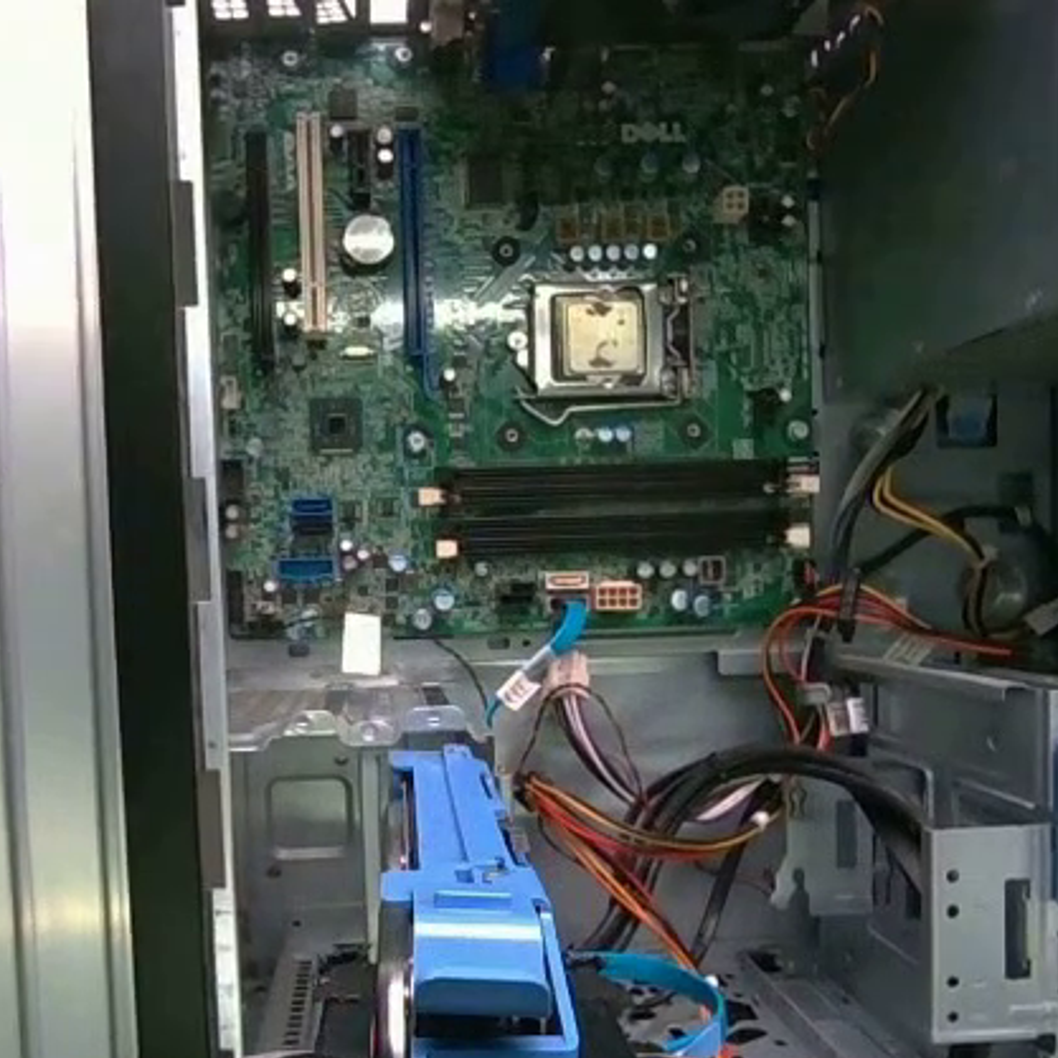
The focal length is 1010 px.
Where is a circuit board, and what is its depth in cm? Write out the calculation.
Location: (513, 315)
Opposite edges: (505, 94), (516, 630)
Size in the image = sqrt((516 - 505)**2 + (630 - 94)**2) = 536 px
Physical size ~ 21.6 cm
Distance = focal length * physical size / size in the image = 1010 * 21.6 / 536 = 40.7 cm
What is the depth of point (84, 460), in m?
0.425
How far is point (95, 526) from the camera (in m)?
0.426
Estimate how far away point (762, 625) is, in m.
0.422
